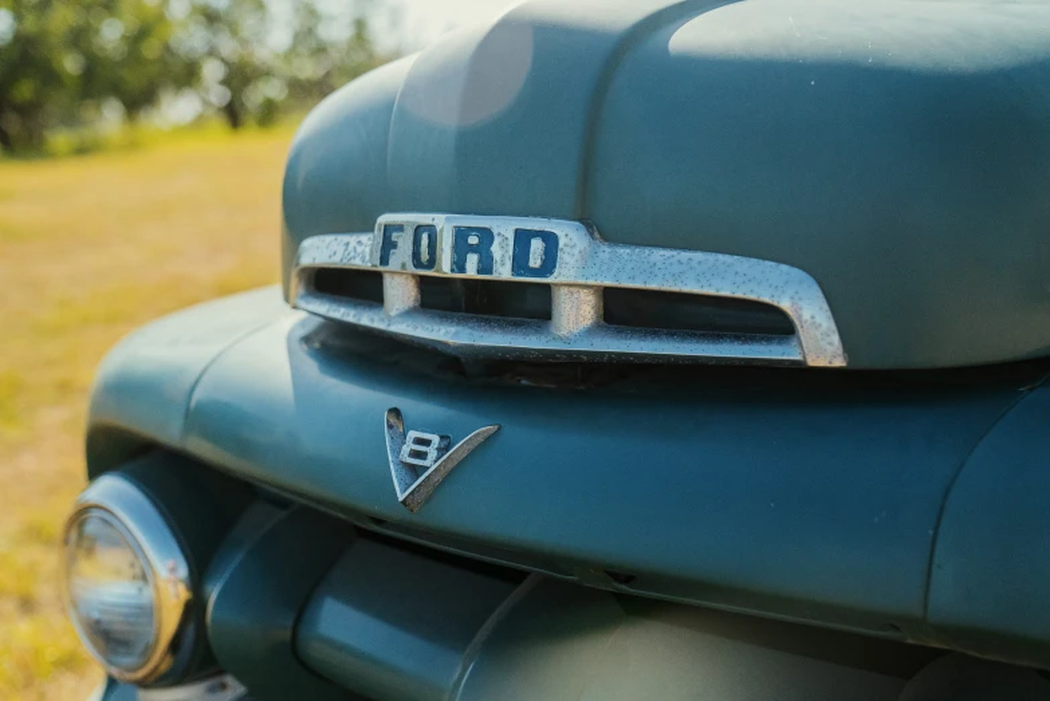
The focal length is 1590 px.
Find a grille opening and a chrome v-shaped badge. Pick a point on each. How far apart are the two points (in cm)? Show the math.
Grille opening: at (693, 312), depth ≈ 136.9 cm
Chrome v-shaped badge: at (424, 459), depth ≈ 139.3 cm
Difference across the image ≈ 26.7 cm
Depth difference = 139.3 - 136.9 = 2.4 cm
Distance = √(difference across the image² + depth difference²) = √(26.7² + 2.4²) = 26.8 cm
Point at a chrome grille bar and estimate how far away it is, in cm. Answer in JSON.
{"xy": [567, 295], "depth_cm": 135.8}
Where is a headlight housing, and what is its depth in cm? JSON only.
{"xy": [125, 579], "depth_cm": 169.2}
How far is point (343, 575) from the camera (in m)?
1.639
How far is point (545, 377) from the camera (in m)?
1.449
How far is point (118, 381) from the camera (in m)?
1.776
